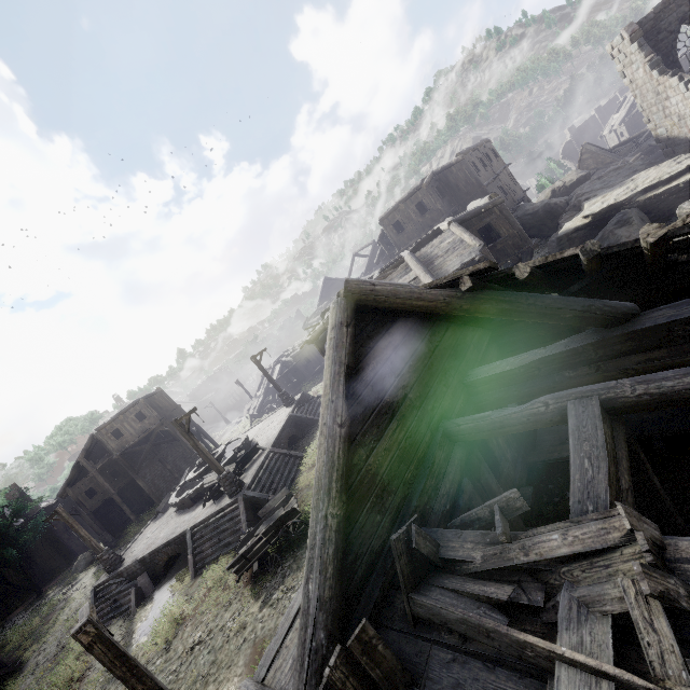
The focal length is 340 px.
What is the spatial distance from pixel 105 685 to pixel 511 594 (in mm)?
18266

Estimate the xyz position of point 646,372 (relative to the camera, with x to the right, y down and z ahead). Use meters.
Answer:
(4.75, 0.43, 5.44)

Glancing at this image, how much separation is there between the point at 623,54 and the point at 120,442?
45684 mm

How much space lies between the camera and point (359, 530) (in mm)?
4637

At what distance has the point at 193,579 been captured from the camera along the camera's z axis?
15969 millimetres

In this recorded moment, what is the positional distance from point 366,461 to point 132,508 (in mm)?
45060

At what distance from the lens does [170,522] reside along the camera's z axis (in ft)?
68.0

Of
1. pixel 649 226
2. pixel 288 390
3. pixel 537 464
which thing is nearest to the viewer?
pixel 649 226

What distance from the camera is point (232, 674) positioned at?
9.59m

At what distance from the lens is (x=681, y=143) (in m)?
18.6

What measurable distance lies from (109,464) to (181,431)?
30277 mm

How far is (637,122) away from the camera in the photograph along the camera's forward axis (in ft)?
166

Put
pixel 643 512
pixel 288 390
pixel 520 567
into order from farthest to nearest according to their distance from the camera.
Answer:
1. pixel 288 390
2. pixel 643 512
3. pixel 520 567

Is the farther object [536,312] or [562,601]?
[536,312]

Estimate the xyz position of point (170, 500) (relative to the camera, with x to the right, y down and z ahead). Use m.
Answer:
(-11.16, 9.98, 22.11)

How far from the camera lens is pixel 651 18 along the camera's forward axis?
18172 mm

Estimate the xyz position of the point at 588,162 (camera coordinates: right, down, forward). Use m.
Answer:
(27.64, -20.77, 39.22)

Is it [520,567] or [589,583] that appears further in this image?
[520,567]

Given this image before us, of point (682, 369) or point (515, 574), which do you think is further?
point (682, 369)

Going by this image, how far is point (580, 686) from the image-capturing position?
2496 mm

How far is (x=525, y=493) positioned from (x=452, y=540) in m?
4.75

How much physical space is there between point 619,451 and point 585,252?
98.8 inches

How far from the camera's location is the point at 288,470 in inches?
730
